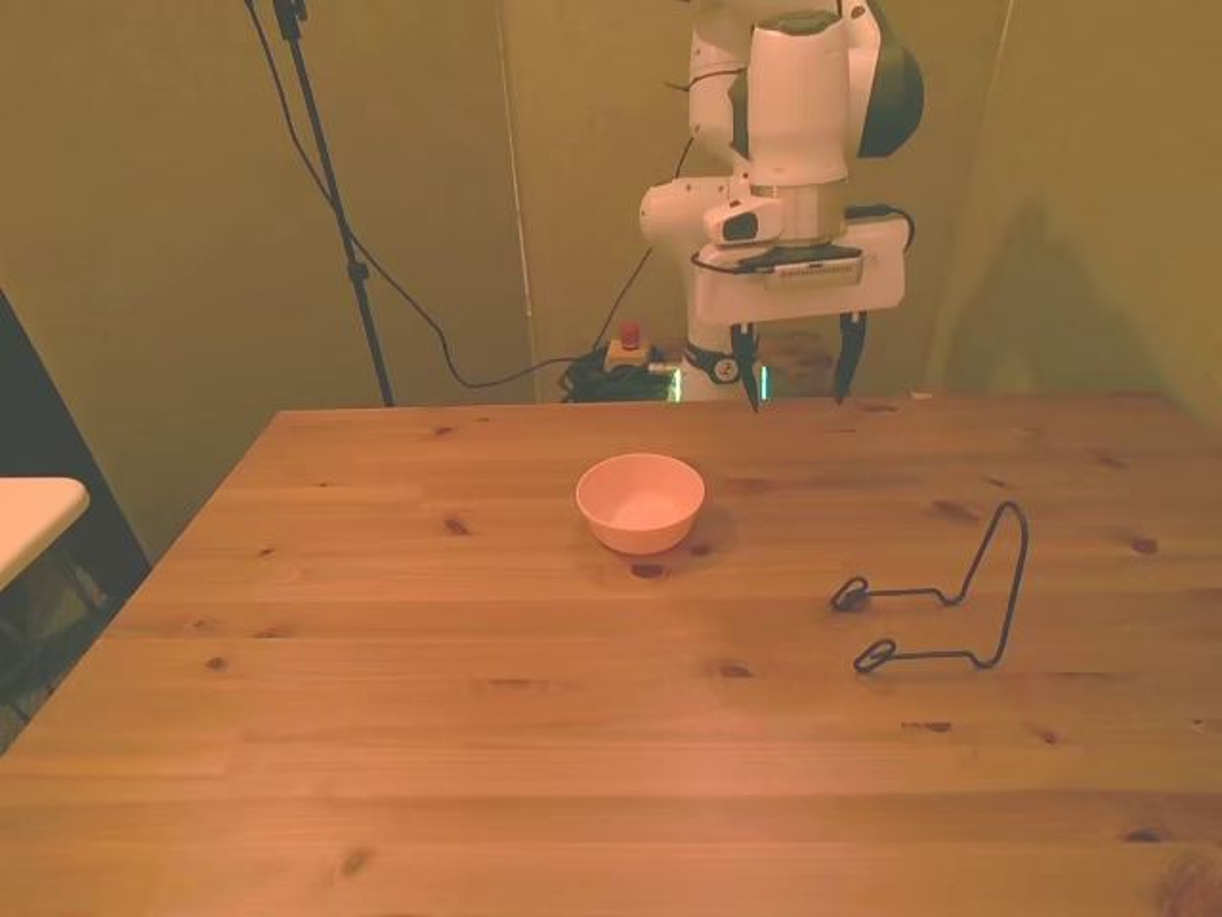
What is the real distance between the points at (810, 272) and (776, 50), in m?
0.190
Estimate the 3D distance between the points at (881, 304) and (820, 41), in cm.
23.7
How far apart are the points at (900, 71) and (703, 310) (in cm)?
27.1
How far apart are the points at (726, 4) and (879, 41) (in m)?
0.205
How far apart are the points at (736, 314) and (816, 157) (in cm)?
15.3
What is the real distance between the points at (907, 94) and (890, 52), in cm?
4.4
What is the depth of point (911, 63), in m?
0.683
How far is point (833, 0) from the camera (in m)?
0.764
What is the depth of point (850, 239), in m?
0.688
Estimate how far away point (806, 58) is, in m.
0.600
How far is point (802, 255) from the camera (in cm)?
68.1
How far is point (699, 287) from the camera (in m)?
0.707
